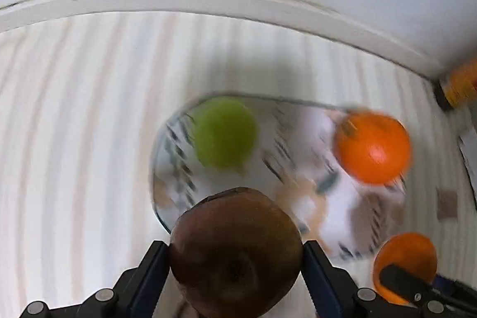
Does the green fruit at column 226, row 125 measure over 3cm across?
yes
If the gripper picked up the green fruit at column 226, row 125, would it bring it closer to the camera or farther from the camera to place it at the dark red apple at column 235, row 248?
closer
